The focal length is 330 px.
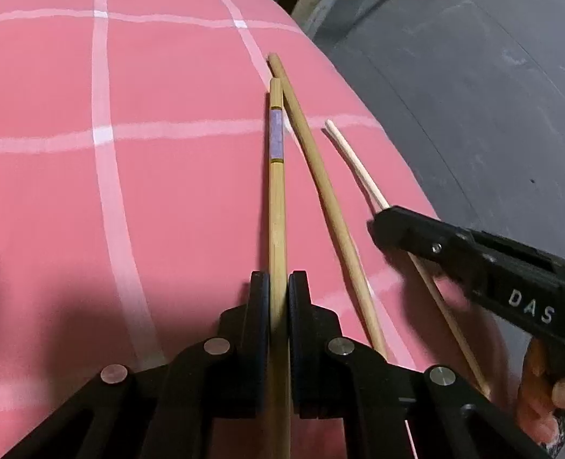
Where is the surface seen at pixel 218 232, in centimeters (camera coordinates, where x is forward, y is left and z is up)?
(14.1, 2.7, -0.1)

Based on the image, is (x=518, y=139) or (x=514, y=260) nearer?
(x=514, y=260)

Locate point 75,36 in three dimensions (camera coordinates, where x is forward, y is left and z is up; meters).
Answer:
(0.143, 0.123, 0.111)

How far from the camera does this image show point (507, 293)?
97 millimetres

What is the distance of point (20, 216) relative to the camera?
0.100 meters

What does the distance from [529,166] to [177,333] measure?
0.637 meters

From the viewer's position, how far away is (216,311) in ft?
0.407

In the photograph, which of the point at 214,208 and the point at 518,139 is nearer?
the point at 214,208

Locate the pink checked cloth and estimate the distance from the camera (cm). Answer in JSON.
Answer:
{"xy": [56, 168], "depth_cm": 11.5}

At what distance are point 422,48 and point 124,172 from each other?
0.722m

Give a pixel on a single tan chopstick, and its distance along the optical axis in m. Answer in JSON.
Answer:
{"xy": [327, 201], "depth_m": 0.171}

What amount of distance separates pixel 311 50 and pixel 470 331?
24.5 cm

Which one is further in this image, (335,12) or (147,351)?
(335,12)

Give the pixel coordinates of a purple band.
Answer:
(276, 147)

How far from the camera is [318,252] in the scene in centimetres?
15.9

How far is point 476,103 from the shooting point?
0.545 metres

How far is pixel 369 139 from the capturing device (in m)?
0.219

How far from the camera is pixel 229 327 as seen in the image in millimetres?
96

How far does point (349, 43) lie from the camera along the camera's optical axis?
0.779m

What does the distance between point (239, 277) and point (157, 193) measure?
50mm
